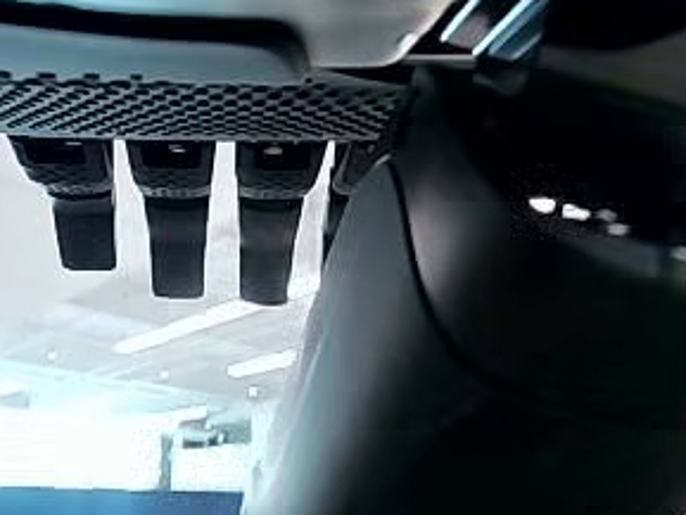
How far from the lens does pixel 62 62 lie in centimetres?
6.5

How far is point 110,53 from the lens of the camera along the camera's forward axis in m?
0.064

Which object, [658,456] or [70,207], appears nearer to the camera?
[658,456]

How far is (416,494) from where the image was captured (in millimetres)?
66

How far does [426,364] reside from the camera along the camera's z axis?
0.203 ft

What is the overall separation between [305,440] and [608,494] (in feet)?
0.089

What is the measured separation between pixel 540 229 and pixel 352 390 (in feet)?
0.073

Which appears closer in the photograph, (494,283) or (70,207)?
(494,283)

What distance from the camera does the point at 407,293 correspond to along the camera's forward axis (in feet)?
0.202

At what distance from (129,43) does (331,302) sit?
31 mm

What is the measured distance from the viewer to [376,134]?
9.4cm

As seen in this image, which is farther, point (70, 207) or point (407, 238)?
point (70, 207)

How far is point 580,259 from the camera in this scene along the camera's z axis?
57 millimetres

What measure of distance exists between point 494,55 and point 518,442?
0.034 metres

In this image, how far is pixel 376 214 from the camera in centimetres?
6.6

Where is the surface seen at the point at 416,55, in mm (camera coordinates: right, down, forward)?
(7, -19, 70)

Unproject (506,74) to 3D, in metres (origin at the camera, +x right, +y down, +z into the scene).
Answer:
(0.014, -0.016, 0.066)

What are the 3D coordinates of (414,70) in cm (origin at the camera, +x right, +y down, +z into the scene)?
(0.7, -1.8, 7.3)

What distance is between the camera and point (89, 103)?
84 mm

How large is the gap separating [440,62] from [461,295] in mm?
23
